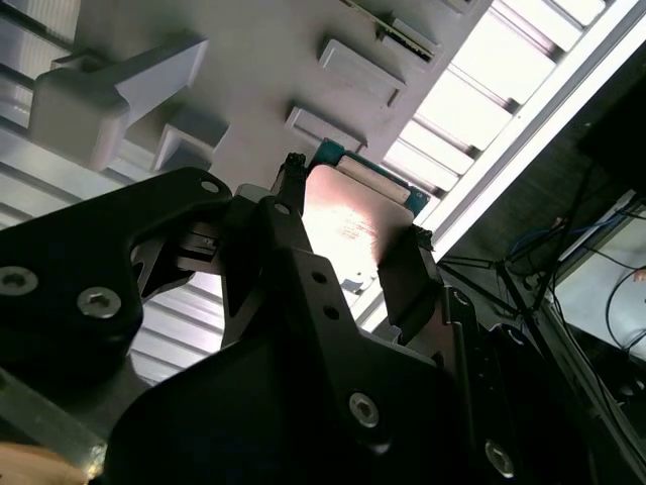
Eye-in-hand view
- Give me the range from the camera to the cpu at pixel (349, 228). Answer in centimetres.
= 14.7
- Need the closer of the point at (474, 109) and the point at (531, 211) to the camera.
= point at (474, 109)
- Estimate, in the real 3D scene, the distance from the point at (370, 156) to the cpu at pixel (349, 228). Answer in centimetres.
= 16.1
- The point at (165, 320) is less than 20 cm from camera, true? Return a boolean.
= false
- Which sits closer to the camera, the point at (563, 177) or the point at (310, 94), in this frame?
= point at (310, 94)
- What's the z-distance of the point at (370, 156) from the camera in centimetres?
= 29.5
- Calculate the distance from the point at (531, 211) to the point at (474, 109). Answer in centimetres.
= 116.7
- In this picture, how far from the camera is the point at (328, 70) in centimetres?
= 25.4
